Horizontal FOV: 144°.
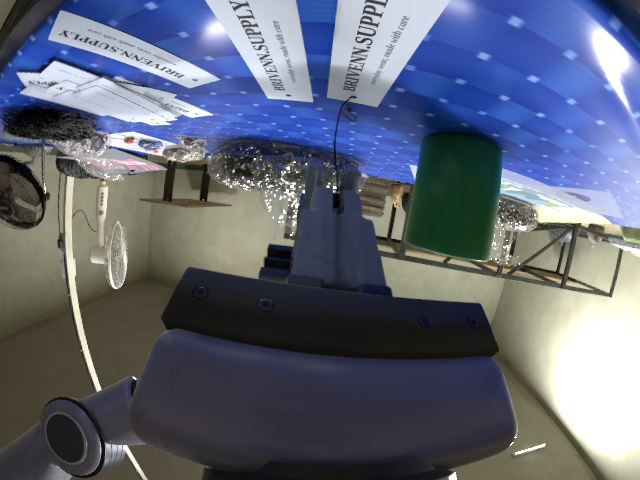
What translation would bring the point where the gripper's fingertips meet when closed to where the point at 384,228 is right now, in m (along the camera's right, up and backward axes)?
(1.210, 0.198, -4.533)

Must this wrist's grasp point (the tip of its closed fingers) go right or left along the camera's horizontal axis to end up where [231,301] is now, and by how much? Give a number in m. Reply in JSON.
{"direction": "left", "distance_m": 0.030}

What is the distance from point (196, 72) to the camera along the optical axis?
0.123m

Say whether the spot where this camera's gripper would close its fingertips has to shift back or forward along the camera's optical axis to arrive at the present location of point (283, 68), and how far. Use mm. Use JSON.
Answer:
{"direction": "back", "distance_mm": 33}

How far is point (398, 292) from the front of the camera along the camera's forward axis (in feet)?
15.811

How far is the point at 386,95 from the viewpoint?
13.7 cm

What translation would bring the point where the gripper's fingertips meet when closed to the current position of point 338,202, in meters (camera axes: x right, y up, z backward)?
(0.002, 0.002, 0.010)

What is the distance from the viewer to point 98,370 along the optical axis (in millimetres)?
2081

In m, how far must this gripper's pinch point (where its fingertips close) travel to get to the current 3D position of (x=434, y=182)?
0.085

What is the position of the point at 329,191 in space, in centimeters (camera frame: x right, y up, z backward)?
(0.5, 2.7, -13.8)

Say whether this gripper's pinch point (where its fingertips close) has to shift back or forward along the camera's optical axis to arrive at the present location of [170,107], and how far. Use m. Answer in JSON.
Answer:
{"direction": "forward", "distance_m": 0.039}

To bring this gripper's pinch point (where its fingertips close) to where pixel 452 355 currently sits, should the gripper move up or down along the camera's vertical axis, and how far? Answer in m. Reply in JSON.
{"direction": "down", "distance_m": 0.050}

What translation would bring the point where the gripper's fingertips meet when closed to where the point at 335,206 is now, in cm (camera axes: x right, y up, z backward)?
(0.1, 0.0, 0.9)

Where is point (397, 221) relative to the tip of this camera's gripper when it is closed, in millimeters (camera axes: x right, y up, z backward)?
(1457, 331, -4487)

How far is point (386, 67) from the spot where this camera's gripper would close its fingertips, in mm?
86

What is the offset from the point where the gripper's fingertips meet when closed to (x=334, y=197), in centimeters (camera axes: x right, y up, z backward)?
(0.0, 0.5, 0.8)

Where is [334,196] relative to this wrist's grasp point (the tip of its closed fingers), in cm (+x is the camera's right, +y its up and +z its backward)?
(0.0, 0.6, 0.7)
